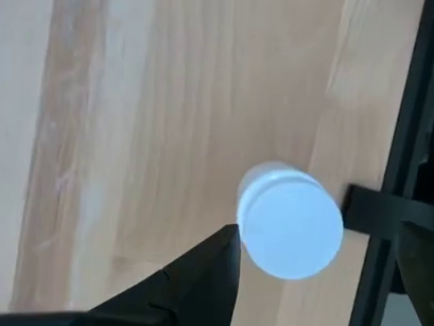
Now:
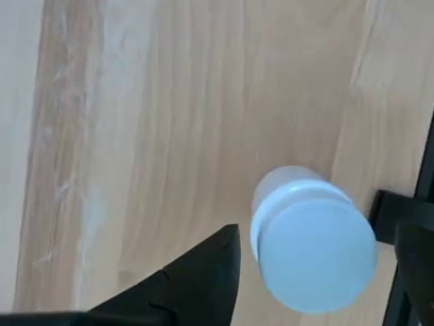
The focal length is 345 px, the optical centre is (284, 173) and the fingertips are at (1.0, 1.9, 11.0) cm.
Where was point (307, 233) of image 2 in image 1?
[284, 212]
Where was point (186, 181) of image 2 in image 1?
[178, 174]
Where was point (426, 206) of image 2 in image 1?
[391, 199]
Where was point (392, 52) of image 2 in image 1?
[362, 62]
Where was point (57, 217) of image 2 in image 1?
[57, 205]
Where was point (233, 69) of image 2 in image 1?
[223, 76]
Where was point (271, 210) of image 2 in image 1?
[253, 194]
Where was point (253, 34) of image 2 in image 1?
[240, 46]
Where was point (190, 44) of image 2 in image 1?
[184, 53]
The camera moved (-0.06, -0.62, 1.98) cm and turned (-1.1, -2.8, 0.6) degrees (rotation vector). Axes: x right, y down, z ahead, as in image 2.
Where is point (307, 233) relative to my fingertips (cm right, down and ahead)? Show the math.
Match in image 1: (284, 212)
Lens distortion: small
With the camera's turn undone = (284, 212) rotated by (1.1, 2.8, -0.6) degrees = (301, 205)
Parallax in y = 205 - 233 = -28 px
Pixels from centre = 205 - 173 = 32 px
Depth = (focal length * move down - pixels from centre * move ahead) / parallax = (345 * (-0.62) - 32 * 1.98) / (-28) = (-213.9 - 63.36) / (-28) = -277.26 / (-28) = 9.9 cm
Right of the camera = (x - centre x) * depth / focal length = (307 - 284) * 9.9 / 345 = 0.7 cm
Down from the camera = (y - centre y) * depth / focal length = (233 - 173) * 9.9 / 345 = 1.7 cm
Offset = (right, down, depth) - fingertips = (0.7, 1.7, 9.9) - (1.0, 1.9, 11.0) = (-0.3, -0.2, -1.1) cm
Between the fingers? yes
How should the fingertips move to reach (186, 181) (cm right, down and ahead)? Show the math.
Match in image 1: (178, 174)
Lens distortion: small
With the camera's turn undone = (178, 174) rotated by (1.1, 2.8, -0.6) degrees = (196, 168)
Parallax in y = 168 - 181 = -13 px
Pixels from centre = 168 - 173 = -5 px
Depth = (focal length * move down - pixels from centre * move ahead) / parallax = (345 * (-0.62) - (-5) * 1.98) / (-13) = (-213.9 - (-9.9)) / (-13) = -204 / (-13) = 15.7 cm
Right of the camera = (x - centre x) * depth / focal length = (186 - 284) * 15.7 / 345 = -4.5 cm
Down from the camera = (y - centre y) * depth / focal length = (181 - 173) * 15.7 / 345 = 0.4 cm
Offset = (right, down, depth) - fingertips = (-4.5, 0.4, 15.7) - (1.0, 1.9, 11.0) = (-5.5, -1.5, 4.7) cm
Between the fingers? no
